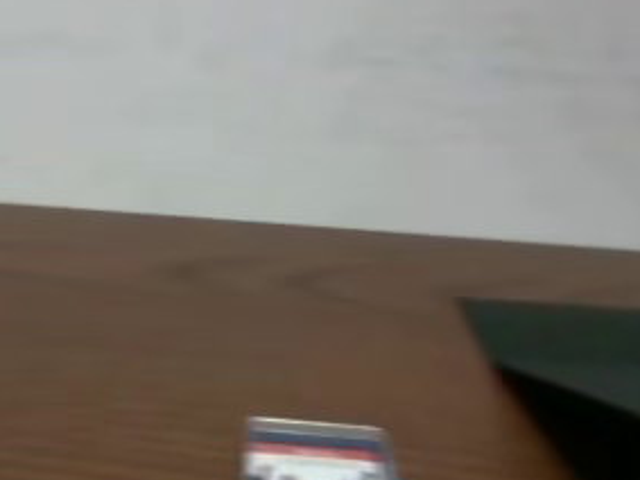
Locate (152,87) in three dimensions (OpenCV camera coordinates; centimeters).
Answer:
(-13.4, -12.1, 57.5)

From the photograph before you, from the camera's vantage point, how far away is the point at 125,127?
23.11 inches

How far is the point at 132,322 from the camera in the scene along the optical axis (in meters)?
0.467

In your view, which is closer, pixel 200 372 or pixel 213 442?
pixel 213 442

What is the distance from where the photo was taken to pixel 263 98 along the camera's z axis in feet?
1.919

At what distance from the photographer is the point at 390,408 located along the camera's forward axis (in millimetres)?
420

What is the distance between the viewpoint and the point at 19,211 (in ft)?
1.959

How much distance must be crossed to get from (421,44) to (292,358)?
0.883ft

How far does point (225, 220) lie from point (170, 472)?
306 mm

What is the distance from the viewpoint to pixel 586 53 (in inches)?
23.17

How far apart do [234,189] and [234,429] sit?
0.272 m

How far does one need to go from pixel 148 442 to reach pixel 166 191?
28.9 centimetres

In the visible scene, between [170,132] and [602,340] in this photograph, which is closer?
[602,340]

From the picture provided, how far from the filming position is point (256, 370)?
43.8 centimetres

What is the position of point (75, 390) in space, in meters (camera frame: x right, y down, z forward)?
(-0.137, 0.084, 0.396)

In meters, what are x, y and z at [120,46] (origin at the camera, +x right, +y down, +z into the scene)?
(-0.155, -0.150, 0.560)

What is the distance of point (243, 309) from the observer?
499mm

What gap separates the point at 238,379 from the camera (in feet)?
1.396

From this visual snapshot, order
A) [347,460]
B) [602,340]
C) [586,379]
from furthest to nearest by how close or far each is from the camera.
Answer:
[602,340] > [586,379] > [347,460]

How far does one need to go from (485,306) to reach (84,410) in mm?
293

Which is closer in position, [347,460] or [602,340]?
[347,460]

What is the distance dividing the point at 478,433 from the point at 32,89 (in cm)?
41.9

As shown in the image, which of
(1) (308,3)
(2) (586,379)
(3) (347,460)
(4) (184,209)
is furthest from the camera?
(4) (184,209)
